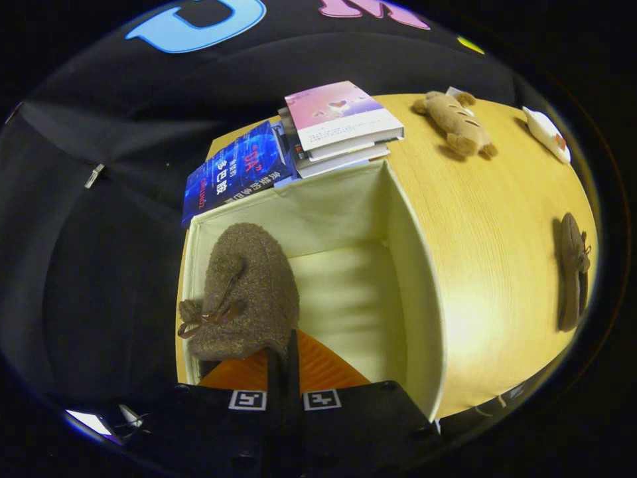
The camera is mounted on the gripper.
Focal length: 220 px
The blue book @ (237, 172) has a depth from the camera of 14.6 in.
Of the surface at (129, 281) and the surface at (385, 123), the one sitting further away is the surface at (129, 281).
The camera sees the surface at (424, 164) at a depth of 13.7 in.
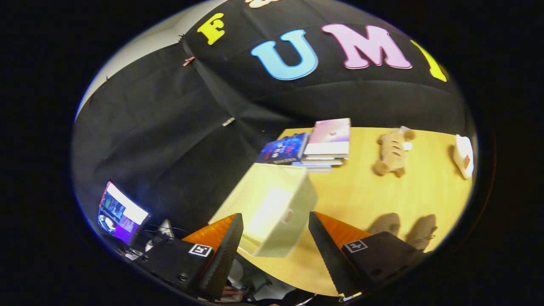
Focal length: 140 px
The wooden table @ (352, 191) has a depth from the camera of 15.6 in.
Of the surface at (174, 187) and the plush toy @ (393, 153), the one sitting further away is the surface at (174, 187).
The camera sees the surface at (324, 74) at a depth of 20.9 in.
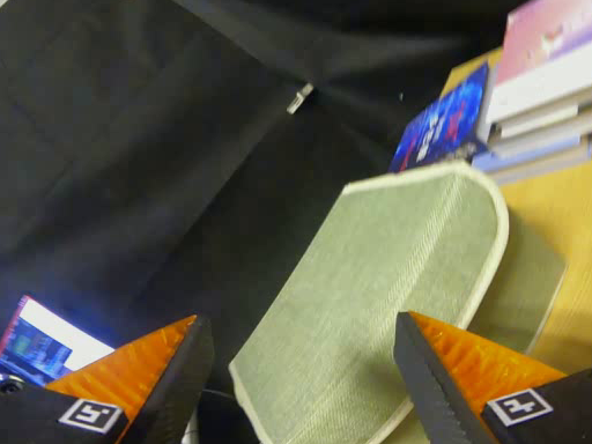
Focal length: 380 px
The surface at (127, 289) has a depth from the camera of 37.5 in.
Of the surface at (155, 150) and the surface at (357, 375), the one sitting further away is the surface at (155, 150).
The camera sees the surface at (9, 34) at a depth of 35.5 in.
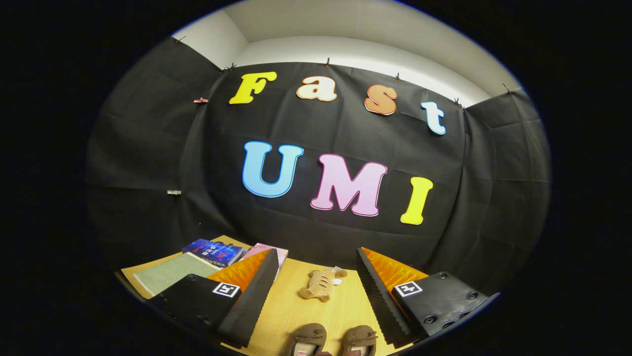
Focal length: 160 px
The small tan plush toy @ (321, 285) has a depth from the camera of 19.0 in.
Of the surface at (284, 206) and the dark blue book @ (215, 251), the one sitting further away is the surface at (284, 206).
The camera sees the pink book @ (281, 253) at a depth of 25.5 in.
